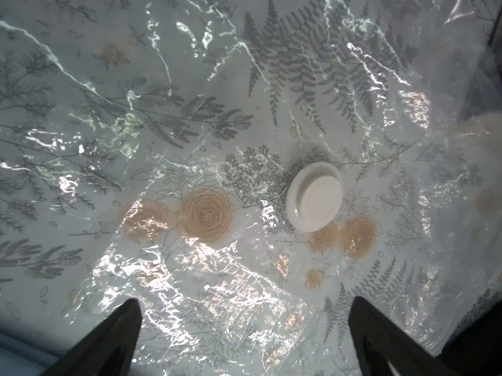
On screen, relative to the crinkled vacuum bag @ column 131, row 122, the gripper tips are lower.
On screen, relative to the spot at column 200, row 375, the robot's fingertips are higher.
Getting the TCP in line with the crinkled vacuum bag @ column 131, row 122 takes 7.0 cm to the left and 6.1 cm up.
